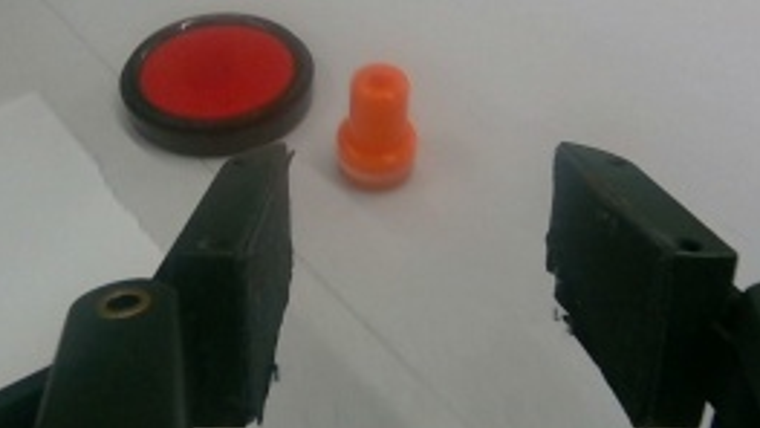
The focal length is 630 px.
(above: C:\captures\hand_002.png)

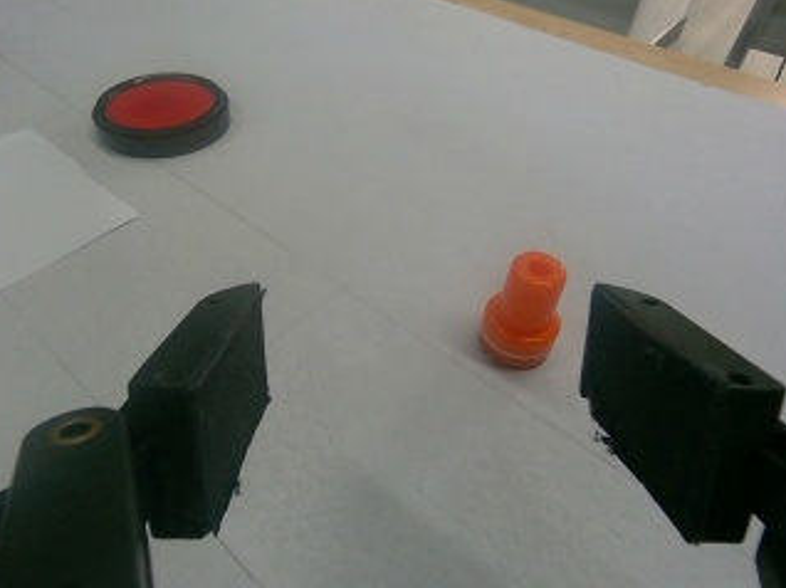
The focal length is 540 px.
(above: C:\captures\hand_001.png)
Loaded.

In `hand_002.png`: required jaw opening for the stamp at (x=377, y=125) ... 0.9 in
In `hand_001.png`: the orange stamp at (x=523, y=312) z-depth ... 6.8 in
